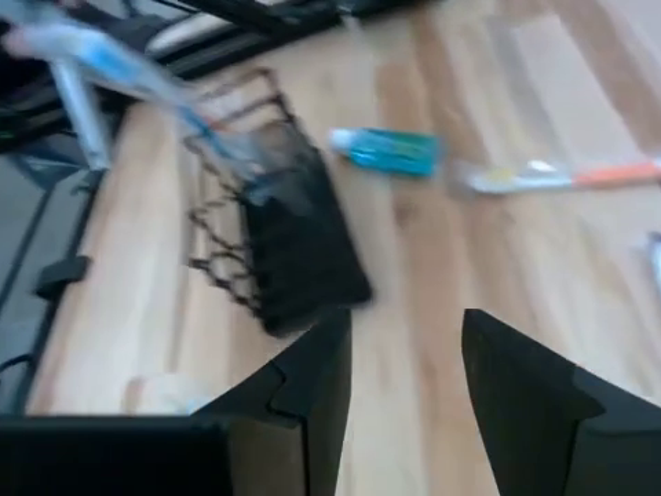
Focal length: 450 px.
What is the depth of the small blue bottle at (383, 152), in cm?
36.9
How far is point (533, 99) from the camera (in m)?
0.357
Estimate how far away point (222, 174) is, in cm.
34.7
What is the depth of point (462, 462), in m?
0.237
